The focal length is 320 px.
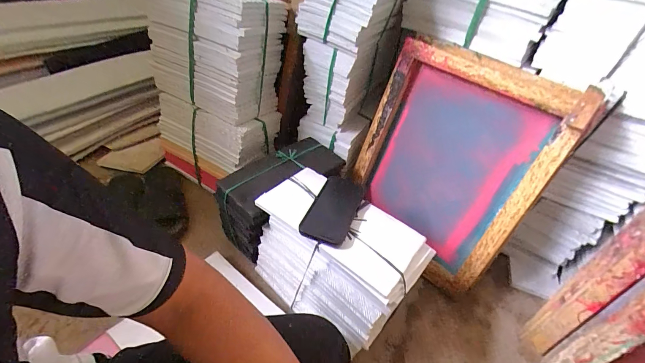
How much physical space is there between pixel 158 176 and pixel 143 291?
2.259 ft

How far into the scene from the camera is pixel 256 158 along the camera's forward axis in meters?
0.747

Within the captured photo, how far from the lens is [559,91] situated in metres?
0.550

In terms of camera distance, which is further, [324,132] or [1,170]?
[324,132]

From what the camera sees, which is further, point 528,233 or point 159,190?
point 159,190

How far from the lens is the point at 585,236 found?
0.688 metres

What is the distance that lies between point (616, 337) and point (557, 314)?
0.144 metres

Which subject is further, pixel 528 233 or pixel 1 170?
pixel 528 233

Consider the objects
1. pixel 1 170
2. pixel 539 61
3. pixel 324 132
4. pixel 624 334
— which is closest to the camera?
pixel 1 170

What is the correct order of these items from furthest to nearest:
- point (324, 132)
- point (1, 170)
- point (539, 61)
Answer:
point (324, 132)
point (539, 61)
point (1, 170)

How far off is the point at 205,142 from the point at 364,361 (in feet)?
1.977

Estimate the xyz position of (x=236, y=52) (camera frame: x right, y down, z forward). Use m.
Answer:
(-0.177, -0.263, 0.652)

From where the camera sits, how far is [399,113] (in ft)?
2.396

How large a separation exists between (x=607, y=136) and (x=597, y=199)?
0.138 meters

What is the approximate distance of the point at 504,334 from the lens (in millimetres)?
672

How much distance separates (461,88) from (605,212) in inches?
15.31

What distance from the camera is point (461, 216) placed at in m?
0.680

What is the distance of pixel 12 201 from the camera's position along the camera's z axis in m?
0.208

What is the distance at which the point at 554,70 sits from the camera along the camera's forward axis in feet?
1.922

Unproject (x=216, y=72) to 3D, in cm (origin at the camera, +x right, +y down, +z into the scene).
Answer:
(-23.2, -23.9, 69.7)

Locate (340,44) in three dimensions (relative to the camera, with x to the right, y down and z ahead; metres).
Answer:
(0.039, -0.288, 0.672)

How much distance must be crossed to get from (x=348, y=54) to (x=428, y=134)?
9.37 inches

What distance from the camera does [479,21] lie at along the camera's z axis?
62.1 centimetres
